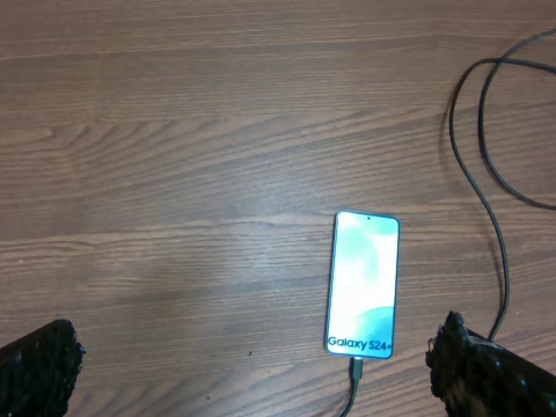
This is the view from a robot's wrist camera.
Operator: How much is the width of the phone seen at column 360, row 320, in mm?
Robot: 74
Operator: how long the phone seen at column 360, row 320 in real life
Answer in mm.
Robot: 156
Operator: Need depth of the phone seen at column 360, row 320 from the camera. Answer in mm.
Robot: 413
